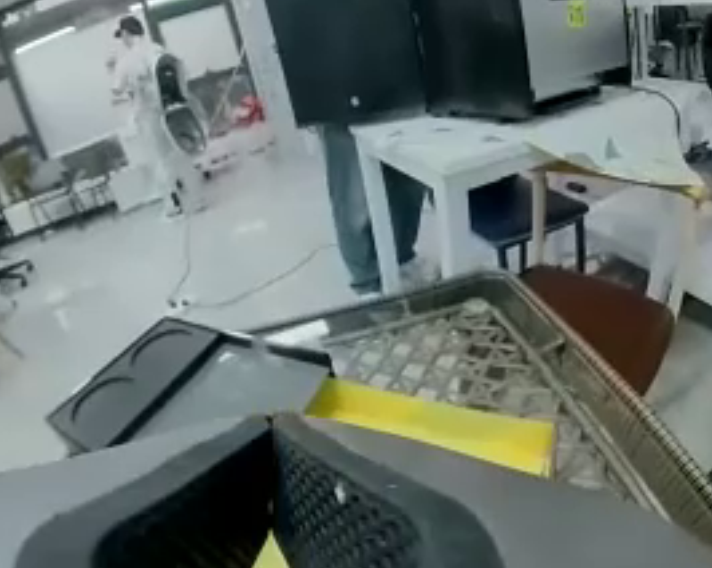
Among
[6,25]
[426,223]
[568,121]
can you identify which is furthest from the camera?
[6,25]

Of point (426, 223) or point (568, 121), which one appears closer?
point (568, 121)

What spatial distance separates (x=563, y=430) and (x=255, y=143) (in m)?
3.904

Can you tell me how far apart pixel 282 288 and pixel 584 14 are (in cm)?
156.7

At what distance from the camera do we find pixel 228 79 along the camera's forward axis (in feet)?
12.135

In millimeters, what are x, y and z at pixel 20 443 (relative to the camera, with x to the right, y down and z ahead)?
(-1240, 673, 1202)

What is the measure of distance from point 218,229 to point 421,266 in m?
1.515

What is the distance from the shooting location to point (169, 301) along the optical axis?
1920mm

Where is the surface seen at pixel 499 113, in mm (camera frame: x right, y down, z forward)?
(325, -360, 839)

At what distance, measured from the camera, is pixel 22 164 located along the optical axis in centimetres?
323.4

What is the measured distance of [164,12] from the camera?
3.133m

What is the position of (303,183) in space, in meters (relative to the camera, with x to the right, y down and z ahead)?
(-0.397, -0.788, 3.100)

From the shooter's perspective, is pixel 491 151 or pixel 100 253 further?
pixel 100 253

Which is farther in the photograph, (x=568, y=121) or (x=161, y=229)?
(x=161, y=229)

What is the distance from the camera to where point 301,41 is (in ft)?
3.267

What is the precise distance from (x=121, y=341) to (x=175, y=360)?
5.129ft

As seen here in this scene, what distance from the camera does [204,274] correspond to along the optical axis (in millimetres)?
2140

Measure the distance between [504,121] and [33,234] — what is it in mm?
4503

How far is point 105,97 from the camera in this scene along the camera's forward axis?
10.801 feet

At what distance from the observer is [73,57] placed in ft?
9.796

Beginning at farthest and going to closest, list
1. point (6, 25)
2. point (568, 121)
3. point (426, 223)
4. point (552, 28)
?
1. point (6, 25)
2. point (426, 223)
3. point (568, 121)
4. point (552, 28)

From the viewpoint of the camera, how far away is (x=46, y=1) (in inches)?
102.30

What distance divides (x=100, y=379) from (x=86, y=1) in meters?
4.328
